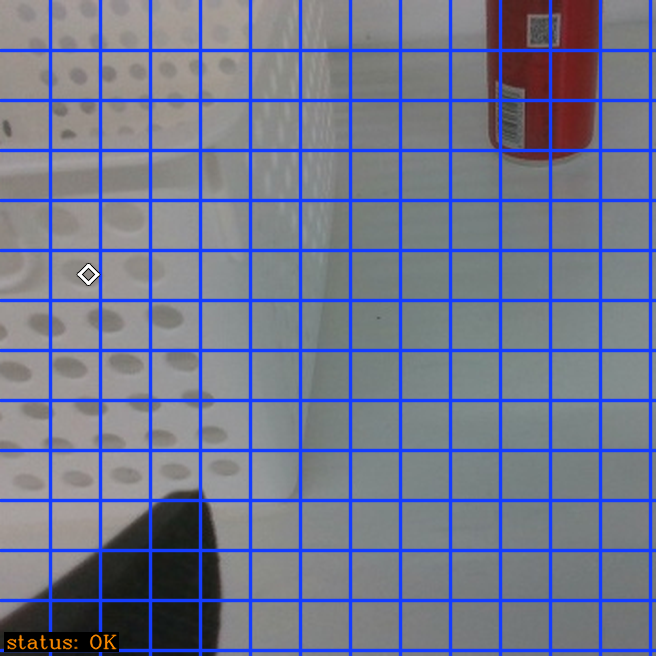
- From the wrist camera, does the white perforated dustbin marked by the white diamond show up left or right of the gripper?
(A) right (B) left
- (B) left
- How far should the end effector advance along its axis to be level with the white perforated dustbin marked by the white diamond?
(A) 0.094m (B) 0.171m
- (A) 0.094m
